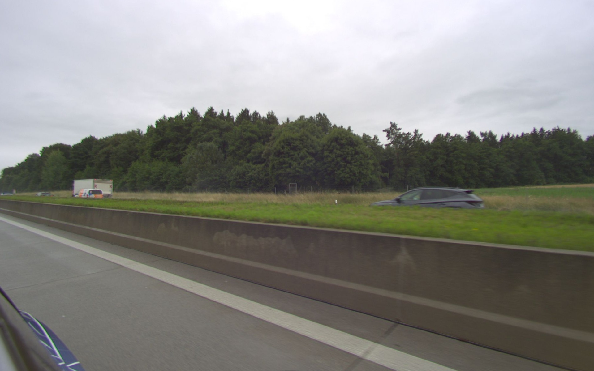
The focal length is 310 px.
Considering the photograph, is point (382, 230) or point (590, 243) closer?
point (590, 243)

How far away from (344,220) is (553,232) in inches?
97.2

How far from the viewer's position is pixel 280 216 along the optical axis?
5836mm

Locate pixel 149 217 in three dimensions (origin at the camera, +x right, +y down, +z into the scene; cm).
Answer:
(-338, 77, 731)

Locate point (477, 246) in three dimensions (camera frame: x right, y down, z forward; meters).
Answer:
(1.85, 0.60, 3.08)

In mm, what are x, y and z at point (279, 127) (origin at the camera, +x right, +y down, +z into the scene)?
(-2607, -10773, 60448)

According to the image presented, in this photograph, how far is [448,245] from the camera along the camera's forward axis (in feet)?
10.5

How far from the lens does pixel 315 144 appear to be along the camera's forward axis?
43.7 m

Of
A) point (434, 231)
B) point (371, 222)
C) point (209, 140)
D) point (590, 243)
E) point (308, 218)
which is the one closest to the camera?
point (590, 243)

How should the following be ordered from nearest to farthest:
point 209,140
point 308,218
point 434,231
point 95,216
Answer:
point 434,231, point 308,218, point 95,216, point 209,140

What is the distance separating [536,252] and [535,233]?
80 cm

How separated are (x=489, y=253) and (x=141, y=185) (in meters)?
86.1

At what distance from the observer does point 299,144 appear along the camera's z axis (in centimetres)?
4261

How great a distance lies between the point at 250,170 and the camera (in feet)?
187

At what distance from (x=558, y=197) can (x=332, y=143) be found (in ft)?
111

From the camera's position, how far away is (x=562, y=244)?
2.80 meters

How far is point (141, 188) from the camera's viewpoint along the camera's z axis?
78.4 metres

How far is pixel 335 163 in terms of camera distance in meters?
40.3

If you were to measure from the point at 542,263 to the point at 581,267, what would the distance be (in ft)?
0.81

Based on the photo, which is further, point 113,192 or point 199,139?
point 199,139

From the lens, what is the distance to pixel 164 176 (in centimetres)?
7461

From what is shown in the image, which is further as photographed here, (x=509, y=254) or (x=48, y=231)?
(x=48, y=231)

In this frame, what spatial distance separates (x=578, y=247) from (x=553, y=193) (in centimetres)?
5672
